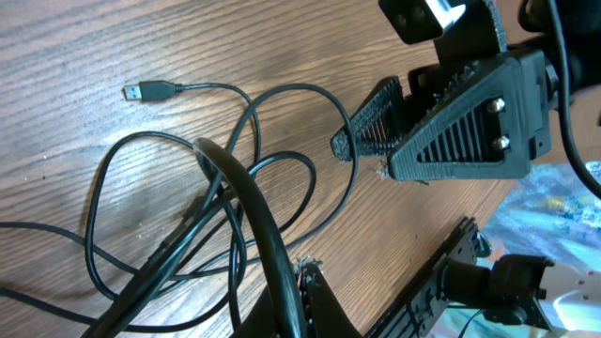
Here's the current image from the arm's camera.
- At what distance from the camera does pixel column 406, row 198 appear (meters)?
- 0.493m.
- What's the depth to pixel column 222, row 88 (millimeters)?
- 318mm.
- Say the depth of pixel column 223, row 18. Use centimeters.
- 32.2cm.
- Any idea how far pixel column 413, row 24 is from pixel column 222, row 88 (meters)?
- 0.195m.
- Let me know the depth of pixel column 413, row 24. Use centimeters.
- 20.8cm.
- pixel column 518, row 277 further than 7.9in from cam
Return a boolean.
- True
